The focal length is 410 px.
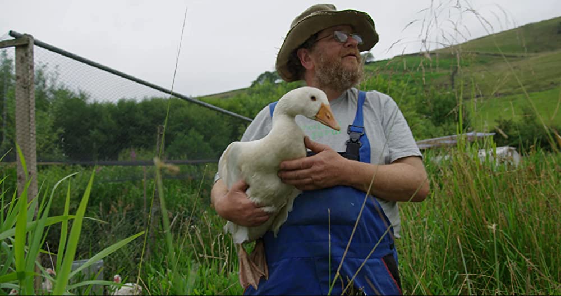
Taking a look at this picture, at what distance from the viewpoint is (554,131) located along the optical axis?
1.41 m

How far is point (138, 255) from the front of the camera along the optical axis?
383 cm

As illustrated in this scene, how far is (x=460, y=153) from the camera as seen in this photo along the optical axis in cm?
274

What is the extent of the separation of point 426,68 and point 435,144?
4.74 meters

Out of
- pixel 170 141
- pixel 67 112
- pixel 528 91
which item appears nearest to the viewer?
pixel 528 91

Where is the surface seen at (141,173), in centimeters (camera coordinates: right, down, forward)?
(-129, 23, 381)

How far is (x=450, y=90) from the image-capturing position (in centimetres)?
269

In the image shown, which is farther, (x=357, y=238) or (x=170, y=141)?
(x=170, y=141)

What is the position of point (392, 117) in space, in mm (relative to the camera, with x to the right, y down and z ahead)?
(534, -146, 1947)

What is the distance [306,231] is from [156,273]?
2.35 metres

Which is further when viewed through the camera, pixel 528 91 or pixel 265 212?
pixel 528 91

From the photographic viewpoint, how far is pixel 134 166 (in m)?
3.73

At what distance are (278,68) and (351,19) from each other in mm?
531

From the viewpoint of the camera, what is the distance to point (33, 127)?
2.54 meters

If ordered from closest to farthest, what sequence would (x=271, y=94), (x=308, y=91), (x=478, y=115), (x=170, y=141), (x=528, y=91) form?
(x=308, y=91) → (x=528, y=91) → (x=478, y=115) → (x=170, y=141) → (x=271, y=94)

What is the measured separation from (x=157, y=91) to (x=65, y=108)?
1078mm

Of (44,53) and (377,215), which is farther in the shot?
(44,53)

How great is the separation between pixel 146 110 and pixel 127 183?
70 centimetres

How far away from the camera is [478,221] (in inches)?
91.0

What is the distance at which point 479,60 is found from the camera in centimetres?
244

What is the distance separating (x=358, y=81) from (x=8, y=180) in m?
2.48

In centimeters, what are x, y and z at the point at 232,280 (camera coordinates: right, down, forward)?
(-35, 96, 297)

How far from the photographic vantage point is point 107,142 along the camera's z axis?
3449 millimetres
